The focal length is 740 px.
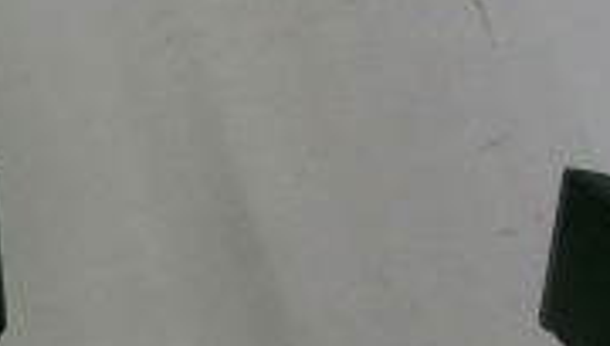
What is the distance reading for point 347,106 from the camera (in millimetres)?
233

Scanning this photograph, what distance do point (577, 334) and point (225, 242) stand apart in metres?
0.137

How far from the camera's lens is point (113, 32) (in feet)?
0.742

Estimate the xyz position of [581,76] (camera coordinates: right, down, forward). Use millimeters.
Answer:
(85, -30, 244)

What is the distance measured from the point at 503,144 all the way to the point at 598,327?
0.482 feet

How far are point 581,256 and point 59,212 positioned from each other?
0.530ft

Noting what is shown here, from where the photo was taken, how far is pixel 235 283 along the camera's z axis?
22.2cm

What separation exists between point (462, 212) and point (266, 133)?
0.212ft

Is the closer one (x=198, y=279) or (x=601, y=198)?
(x=601, y=198)

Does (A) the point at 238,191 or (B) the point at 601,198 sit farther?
(A) the point at 238,191

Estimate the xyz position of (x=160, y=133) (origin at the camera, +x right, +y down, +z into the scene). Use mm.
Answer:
(-45, -12, 224)

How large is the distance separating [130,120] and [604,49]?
151mm

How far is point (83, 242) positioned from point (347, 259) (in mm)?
80

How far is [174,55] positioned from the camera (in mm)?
228

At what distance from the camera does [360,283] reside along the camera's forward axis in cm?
22.7

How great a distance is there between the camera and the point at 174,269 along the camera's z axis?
0.723 feet

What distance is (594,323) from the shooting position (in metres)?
0.097

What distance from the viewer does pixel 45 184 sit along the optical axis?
218 millimetres

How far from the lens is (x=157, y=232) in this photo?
0.725ft

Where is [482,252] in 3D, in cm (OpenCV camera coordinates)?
(5.3, 2.4, 23.4)

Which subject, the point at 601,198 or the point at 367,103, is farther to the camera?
the point at 367,103
